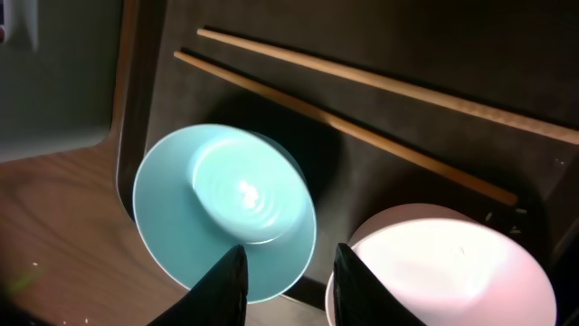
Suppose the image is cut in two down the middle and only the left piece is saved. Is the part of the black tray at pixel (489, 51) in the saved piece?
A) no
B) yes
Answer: A
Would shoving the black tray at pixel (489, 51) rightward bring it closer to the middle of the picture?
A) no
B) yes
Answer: A
